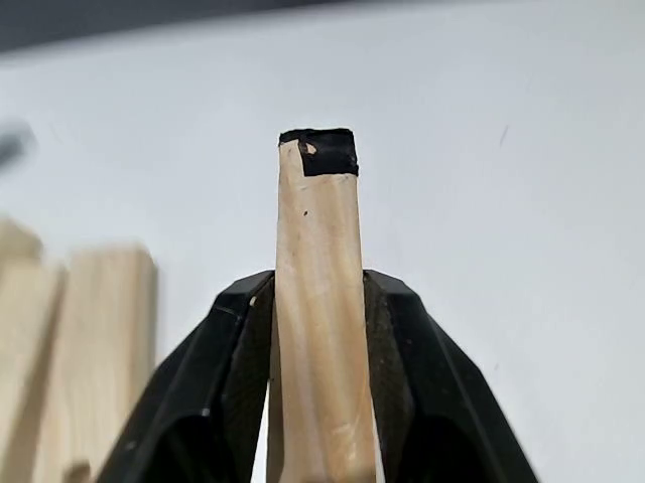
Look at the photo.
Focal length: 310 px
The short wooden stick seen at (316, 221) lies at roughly 9.9 cm from the camera.
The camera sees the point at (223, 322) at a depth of 6.8 cm.
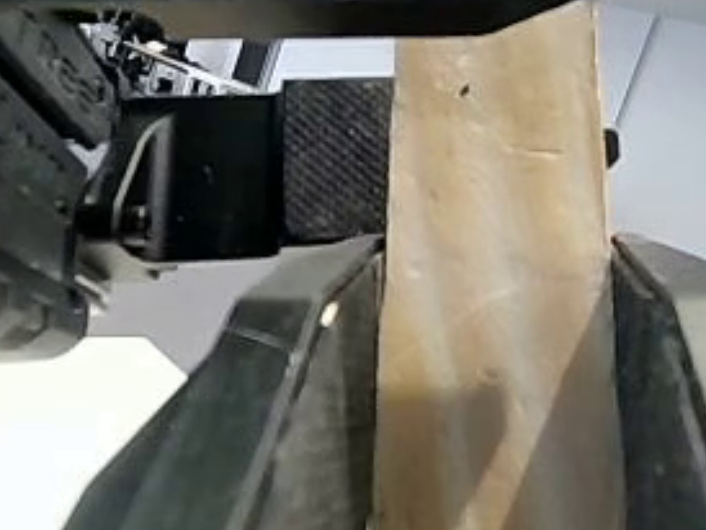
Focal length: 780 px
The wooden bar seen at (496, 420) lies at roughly 9.1 cm from the camera.
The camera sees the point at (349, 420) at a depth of 8.5 cm.
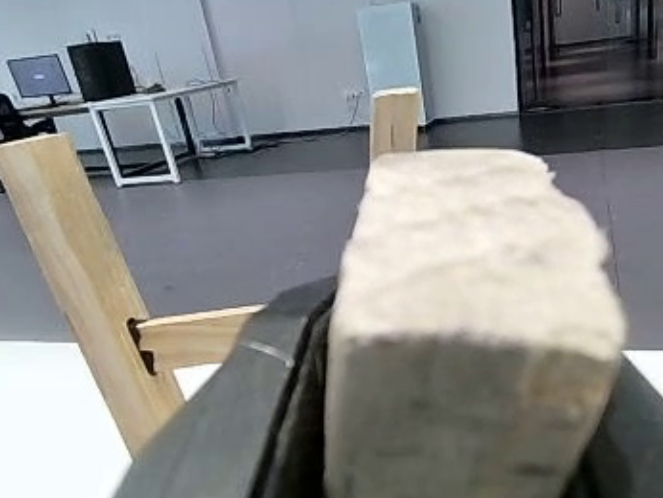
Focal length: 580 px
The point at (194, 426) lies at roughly 6.5 cm from the camera.
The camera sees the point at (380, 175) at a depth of 8.2 cm.
